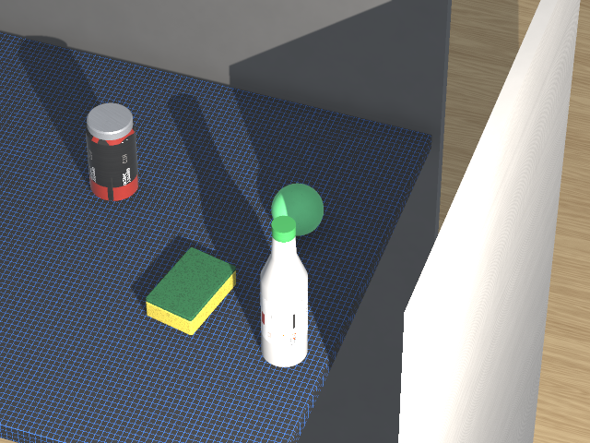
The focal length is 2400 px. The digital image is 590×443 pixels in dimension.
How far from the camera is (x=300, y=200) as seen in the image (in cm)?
322.2

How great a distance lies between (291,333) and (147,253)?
28.8cm

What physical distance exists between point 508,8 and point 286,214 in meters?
1.76

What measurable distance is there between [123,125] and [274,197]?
24.1 cm

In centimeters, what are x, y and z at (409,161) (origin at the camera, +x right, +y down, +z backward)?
(16.1, -8.3, -337.2)

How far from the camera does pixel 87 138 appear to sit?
128.18 inches

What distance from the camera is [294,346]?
3.08 m

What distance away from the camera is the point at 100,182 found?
328.9cm

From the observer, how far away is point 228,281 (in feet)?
10.42

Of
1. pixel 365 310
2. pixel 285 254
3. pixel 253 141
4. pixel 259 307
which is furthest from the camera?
pixel 365 310

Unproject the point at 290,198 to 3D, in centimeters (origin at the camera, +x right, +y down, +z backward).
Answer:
(-0.6, -3.0, -322.4)

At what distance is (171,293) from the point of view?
3149mm

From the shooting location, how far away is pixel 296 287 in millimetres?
3005

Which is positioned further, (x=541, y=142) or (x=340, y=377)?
(x=340, y=377)

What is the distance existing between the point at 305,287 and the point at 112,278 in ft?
1.05

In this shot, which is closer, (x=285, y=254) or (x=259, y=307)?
(x=285, y=254)

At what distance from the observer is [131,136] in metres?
3.25
